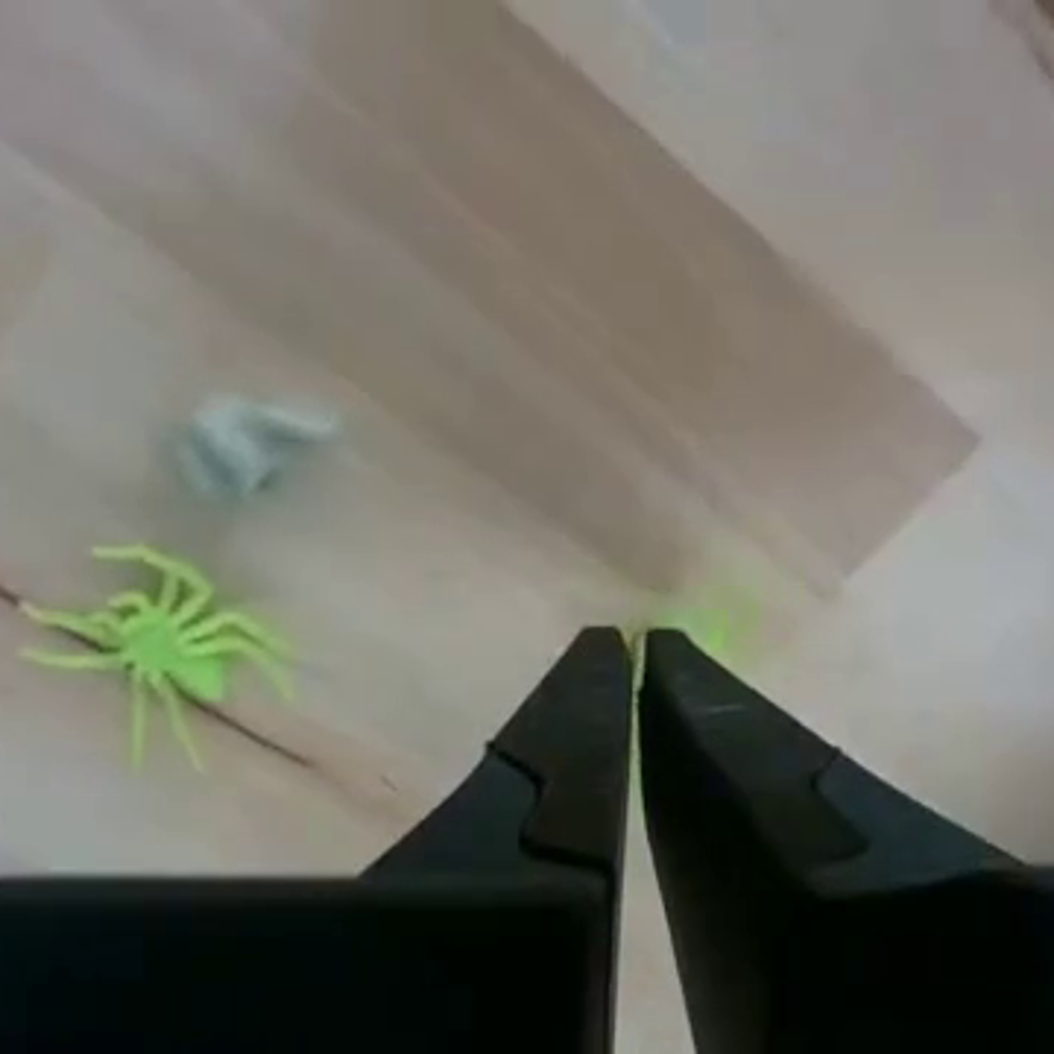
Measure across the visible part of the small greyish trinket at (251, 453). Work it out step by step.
Actual span ≈ 1.2 cm
Endpoints: (242, 500), (261, 405)
Apparent span = √((261 - 242)² + (500 - 405)²) = 97 px
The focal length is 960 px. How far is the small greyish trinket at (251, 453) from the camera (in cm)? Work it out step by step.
Distance = focal length × actual span / apparent span = 960 × 1.2 / 97 = 11.9 cm
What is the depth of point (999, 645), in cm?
13.5
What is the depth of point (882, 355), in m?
0.116
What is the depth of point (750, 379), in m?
0.116
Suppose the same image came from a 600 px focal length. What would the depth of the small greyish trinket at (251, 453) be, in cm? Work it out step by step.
Distance = focal length × actual span / apparent span = 600 × 1.2 / 97 = 7.4 cm
